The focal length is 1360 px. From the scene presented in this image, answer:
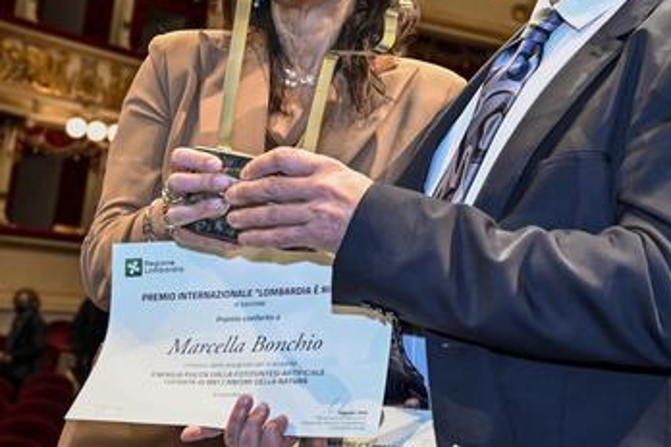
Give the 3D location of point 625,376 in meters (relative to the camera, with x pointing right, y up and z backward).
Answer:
(0.33, -0.17, -1.53)

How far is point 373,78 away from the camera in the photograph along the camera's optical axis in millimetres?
2248

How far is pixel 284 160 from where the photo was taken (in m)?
1.52

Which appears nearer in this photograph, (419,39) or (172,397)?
(172,397)

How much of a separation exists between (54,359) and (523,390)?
14515mm

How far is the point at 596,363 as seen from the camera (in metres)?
1.50

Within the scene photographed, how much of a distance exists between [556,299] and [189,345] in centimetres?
53

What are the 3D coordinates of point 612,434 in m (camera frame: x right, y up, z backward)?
(0.31, -0.24, -1.51)

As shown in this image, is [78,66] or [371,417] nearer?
[371,417]

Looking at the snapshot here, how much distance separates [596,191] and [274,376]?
1.49ft

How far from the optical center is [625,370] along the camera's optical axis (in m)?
1.53

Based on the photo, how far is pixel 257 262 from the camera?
66.7 inches

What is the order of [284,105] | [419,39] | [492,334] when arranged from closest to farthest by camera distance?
[492,334], [284,105], [419,39]

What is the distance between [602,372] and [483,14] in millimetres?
21824

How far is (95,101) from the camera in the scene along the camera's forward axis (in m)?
18.2

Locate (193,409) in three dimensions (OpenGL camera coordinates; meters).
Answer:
(-0.17, -0.23, -1.74)

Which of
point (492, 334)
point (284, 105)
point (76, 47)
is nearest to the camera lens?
point (492, 334)

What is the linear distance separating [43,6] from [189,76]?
17691 millimetres

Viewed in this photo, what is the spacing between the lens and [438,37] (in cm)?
2275

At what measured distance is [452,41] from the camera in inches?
906

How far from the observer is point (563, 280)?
144 centimetres

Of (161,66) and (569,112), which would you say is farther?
(161,66)

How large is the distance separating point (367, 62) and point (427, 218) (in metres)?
0.80
